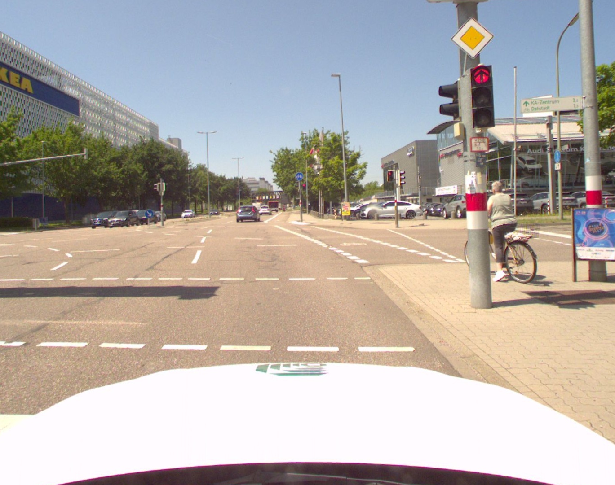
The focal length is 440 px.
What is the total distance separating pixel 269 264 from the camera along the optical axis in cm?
1030

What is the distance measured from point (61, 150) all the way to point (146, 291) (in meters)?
53.2

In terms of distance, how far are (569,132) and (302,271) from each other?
4236 cm

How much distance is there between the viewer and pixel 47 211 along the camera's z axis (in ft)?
246

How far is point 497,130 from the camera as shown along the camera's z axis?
45.1 meters

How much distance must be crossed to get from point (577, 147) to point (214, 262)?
42433 millimetres

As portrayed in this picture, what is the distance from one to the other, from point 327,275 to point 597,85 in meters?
21.0

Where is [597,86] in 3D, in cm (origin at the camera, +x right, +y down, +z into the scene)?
(1484, -790, 2243)

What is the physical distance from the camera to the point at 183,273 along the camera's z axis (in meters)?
9.13

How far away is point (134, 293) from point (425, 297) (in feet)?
15.2

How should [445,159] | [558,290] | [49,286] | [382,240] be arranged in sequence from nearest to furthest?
1. [558,290]
2. [49,286]
3. [382,240]
4. [445,159]

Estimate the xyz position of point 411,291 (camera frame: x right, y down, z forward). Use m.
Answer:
(1.69, 0.77, 7.33)

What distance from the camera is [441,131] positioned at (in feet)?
203

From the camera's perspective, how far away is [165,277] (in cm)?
888

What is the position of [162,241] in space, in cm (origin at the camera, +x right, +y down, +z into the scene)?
(-596, -6, 1768)

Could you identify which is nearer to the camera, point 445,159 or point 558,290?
point 558,290

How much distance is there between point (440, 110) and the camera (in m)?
6.35

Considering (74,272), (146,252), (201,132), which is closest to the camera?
(74,272)

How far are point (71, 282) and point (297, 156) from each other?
58.3 metres

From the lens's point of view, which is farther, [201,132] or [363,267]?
[201,132]

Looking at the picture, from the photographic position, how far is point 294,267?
389 inches

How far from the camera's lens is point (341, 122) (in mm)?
29750

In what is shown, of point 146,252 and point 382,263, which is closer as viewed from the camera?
point 382,263
